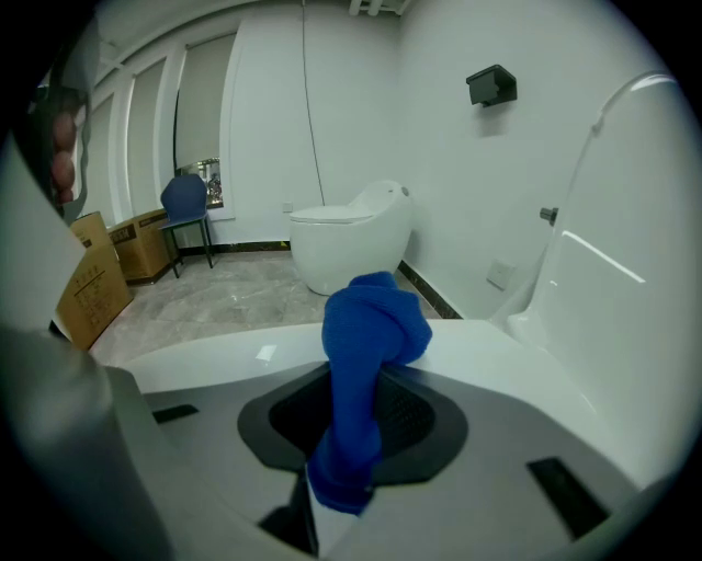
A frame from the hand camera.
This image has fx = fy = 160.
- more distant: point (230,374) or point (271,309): point (271,309)
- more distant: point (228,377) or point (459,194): point (459,194)
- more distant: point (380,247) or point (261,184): point (261,184)
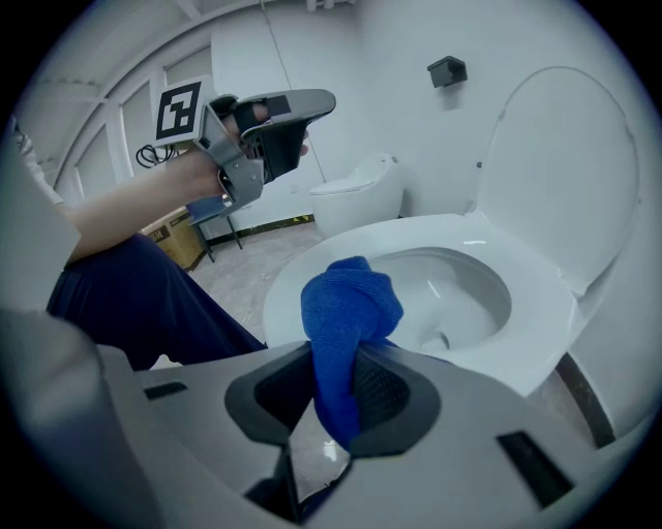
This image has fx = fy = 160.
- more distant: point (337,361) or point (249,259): point (249,259)
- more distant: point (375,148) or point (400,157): point (375,148)
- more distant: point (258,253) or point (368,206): point (258,253)
